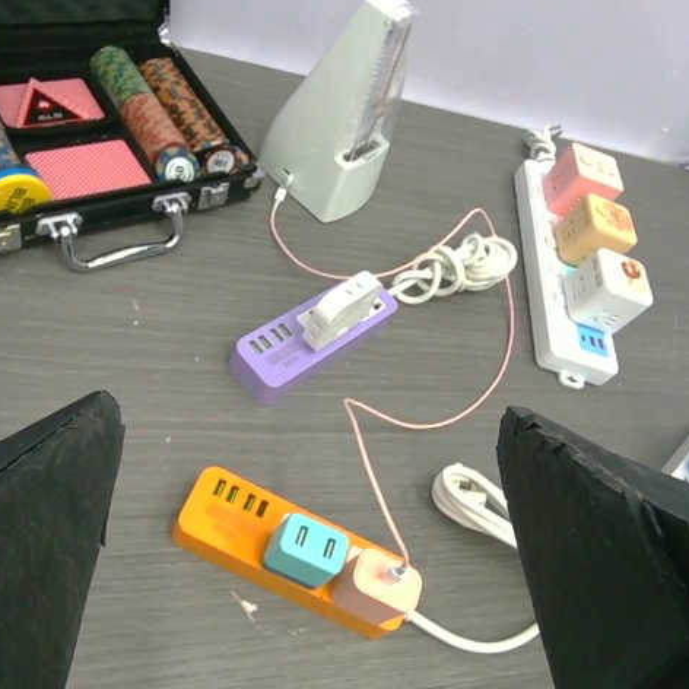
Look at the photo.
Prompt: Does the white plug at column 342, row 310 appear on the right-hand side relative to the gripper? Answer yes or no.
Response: yes

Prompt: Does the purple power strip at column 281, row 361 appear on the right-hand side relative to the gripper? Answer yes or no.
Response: no

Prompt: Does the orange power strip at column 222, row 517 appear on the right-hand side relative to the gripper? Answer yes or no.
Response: no

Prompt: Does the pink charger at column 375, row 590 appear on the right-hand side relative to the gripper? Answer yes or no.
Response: yes

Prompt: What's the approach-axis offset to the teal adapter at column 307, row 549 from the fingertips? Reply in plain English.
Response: Along the tool axis, the teal adapter at column 307, row 549 sits beyond the tool tip by 6.0 centimetres.

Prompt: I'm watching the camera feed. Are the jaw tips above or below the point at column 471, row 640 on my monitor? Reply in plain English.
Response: In the 2D image, the jaw tips are above the point at column 471, row 640.

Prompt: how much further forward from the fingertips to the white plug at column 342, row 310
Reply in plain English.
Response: Moving straight along its axis, the tool tip reaches the level of the white plug at column 342, row 310 after 23.2 centimetres.

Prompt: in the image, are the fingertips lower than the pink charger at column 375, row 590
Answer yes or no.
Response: No.

